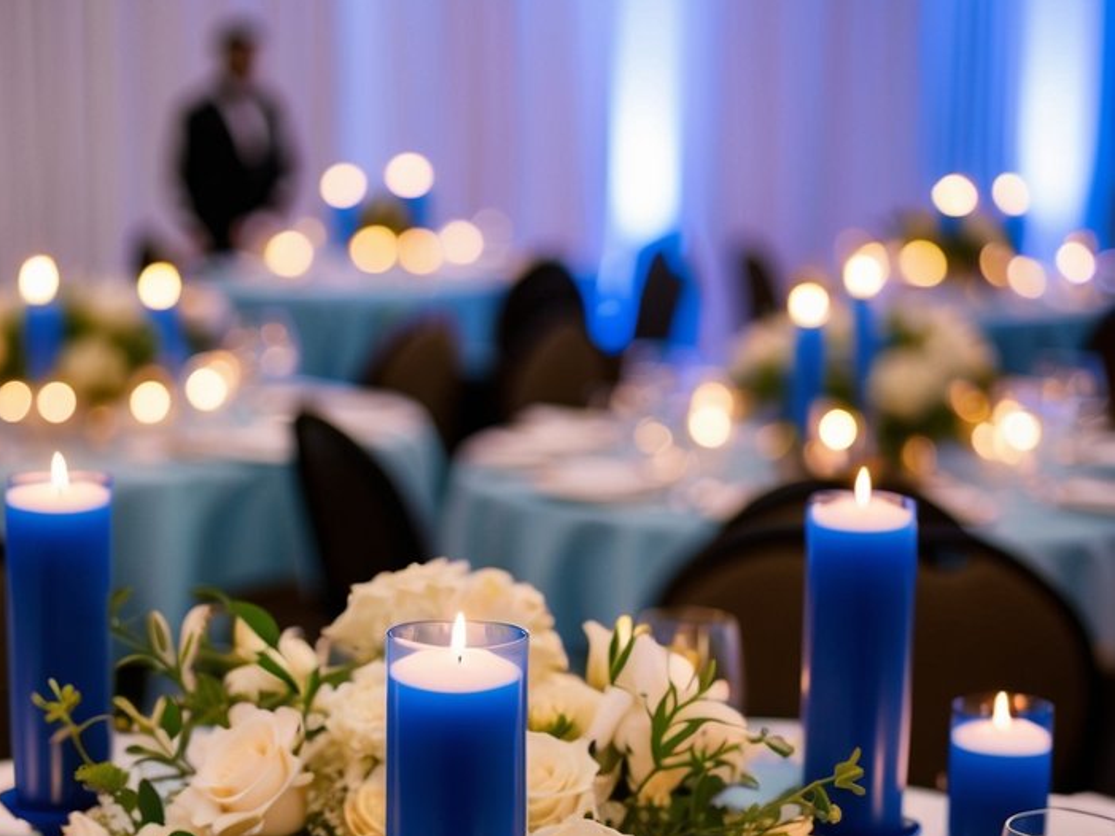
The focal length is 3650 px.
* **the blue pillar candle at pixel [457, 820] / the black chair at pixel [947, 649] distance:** 5 ft.
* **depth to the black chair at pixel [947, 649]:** 10 ft.
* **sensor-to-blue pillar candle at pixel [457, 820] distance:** 5 ft.
